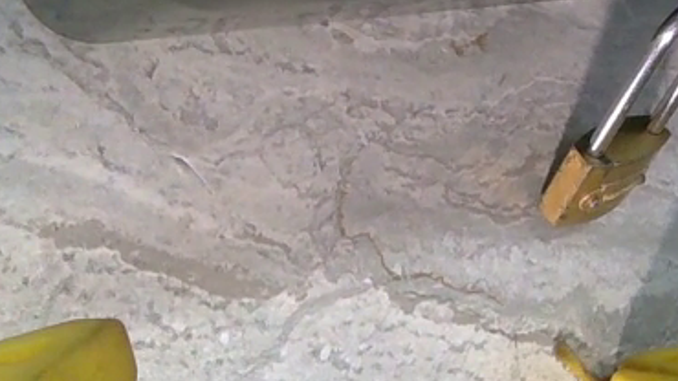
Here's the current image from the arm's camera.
<question>Quick one: lateral offset from the jaws to the padlock at (603, 167)?</question>
<answer>right: 3.6 centimetres</answer>
